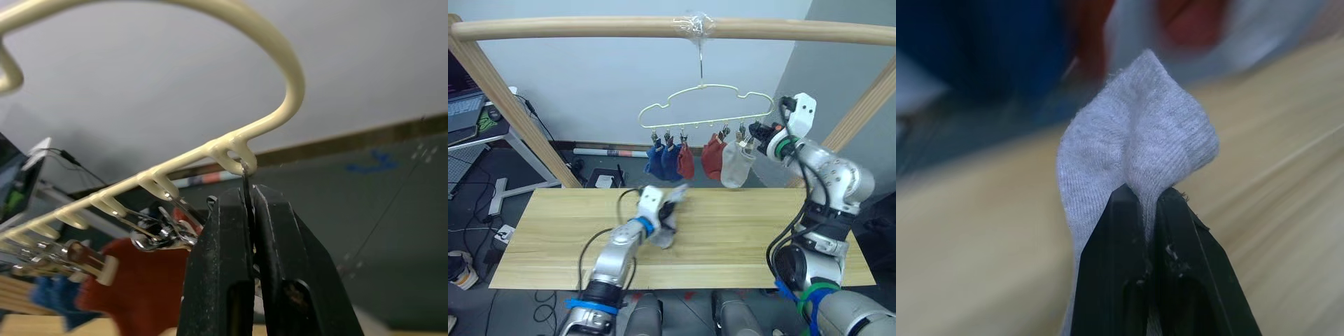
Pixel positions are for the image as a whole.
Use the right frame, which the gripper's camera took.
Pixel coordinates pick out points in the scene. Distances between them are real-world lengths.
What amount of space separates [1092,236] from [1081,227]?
1.30 inches

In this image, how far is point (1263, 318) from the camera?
150mm

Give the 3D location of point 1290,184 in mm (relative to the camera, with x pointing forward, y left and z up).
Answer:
(208, -132, -15)

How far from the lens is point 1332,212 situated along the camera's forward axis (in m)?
0.20

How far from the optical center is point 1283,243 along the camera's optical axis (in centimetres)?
17.9

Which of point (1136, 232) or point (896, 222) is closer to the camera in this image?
point (1136, 232)

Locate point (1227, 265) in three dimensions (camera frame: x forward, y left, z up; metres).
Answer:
(0.062, -0.025, -0.023)

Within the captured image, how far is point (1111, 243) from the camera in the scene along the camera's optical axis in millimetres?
64

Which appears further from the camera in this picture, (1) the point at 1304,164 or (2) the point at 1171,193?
(1) the point at 1304,164

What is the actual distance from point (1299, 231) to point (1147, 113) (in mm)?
162

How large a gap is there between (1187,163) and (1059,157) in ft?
0.19

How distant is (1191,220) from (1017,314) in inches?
4.20

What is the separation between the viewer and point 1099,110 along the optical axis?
4.42 inches

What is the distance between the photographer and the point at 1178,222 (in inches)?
2.70

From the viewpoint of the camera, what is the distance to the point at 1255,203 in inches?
7.61

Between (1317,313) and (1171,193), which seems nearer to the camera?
(1171,193)

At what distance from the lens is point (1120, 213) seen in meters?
0.07
